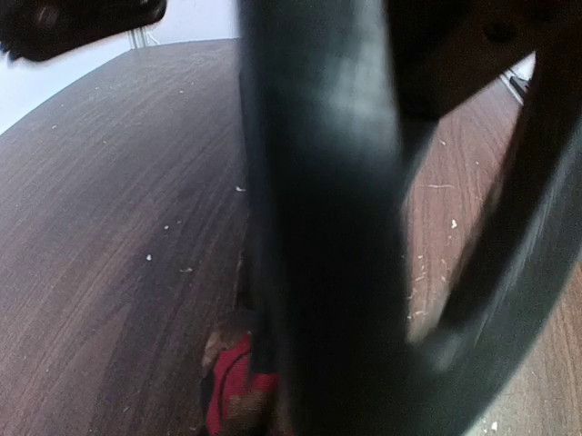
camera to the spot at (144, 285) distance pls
Its depth is about 0.14 m.

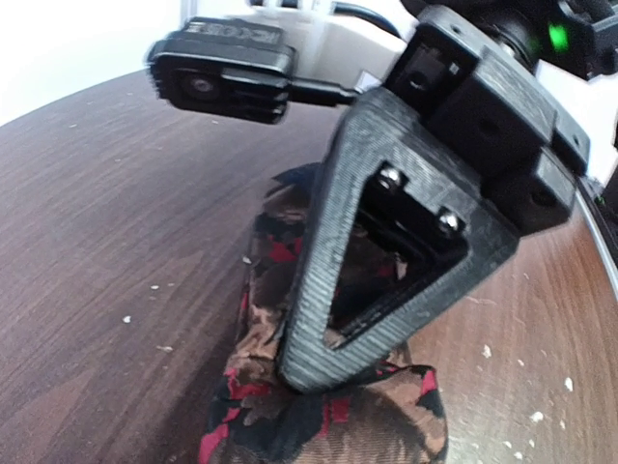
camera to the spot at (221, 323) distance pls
Its depth is about 0.13 m.

